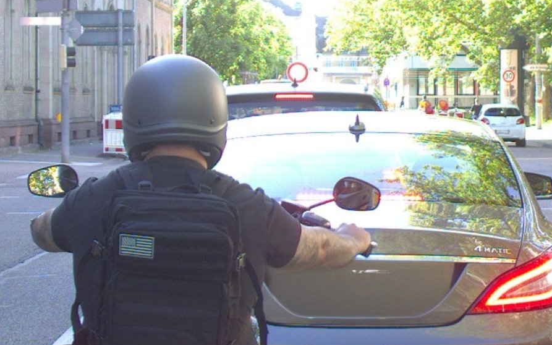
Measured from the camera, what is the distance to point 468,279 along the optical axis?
8.04 metres

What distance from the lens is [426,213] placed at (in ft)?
27.0

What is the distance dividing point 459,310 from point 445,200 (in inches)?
27.1

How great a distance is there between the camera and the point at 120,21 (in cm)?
6490

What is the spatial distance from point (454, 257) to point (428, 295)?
186 mm

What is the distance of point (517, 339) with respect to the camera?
7909 mm

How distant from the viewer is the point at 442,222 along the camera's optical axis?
8080mm

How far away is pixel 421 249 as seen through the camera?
26.0ft

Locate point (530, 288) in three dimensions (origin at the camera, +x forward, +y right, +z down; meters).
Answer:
(8.03, 0.96, 0.44)

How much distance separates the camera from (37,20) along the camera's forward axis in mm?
57692

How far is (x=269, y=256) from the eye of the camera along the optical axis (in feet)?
16.4

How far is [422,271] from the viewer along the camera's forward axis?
8.01 metres

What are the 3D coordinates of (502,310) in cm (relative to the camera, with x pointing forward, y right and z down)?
(797, 85, 52)

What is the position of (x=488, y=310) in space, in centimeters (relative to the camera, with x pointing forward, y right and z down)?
(796, 80, 52)

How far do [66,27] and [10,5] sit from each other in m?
6.94
